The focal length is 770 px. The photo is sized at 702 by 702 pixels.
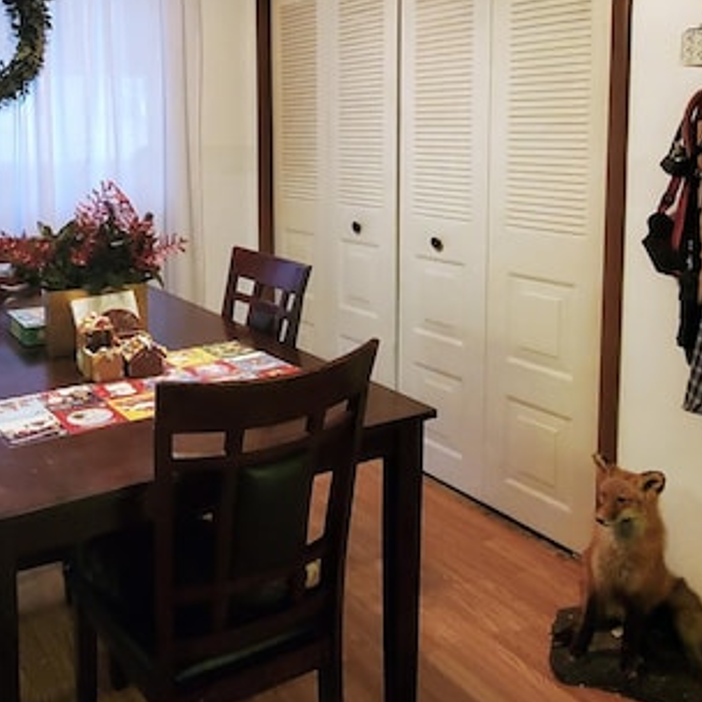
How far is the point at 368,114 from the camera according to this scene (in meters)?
3.09

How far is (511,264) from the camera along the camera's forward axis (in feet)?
8.76

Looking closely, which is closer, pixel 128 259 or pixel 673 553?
pixel 128 259

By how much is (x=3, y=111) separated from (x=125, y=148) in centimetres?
57

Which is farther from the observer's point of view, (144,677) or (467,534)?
(467,534)

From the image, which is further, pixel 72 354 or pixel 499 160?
pixel 499 160

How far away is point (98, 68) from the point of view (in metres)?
3.15

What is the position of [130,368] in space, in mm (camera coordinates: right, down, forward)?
(-515, 31, 1769)

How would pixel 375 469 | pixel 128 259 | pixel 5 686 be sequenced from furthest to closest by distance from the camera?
pixel 375 469, pixel 128 259, pixel 5 686

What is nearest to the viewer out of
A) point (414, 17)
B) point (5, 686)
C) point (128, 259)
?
point (5, 686)

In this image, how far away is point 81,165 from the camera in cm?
323

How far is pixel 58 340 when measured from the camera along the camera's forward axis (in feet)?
6.14

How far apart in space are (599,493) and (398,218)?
54.2 inches

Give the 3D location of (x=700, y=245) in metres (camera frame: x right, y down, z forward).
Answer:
(0.85, -0.28, 2.04)

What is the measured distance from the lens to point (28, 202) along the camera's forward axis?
3.13 m

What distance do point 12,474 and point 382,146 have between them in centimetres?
218

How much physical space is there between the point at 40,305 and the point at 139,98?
1.45 m

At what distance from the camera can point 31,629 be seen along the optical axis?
220 cm

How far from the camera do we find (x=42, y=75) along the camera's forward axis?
301 cm

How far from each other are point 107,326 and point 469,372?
152 centimetres

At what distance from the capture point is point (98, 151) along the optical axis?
3.25 meters

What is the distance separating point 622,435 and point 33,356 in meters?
1.66

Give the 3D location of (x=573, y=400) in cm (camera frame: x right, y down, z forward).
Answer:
(67, 12, 259)
